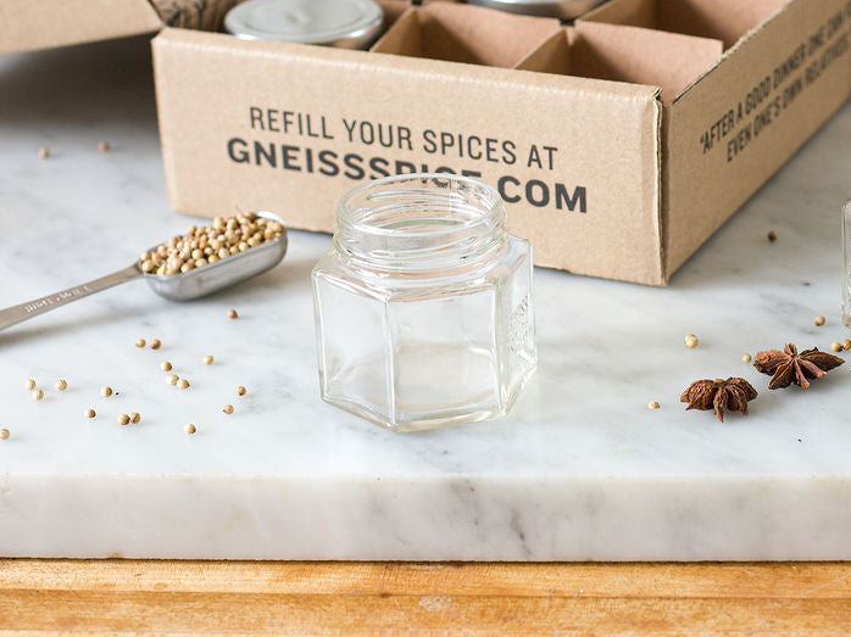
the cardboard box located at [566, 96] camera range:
30.4 in
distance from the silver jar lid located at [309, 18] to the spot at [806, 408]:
9.6 in
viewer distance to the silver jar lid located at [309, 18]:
33.8 in
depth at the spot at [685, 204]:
31.1 in
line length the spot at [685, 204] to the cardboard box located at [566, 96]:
2.2 in
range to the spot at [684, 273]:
31.6 in
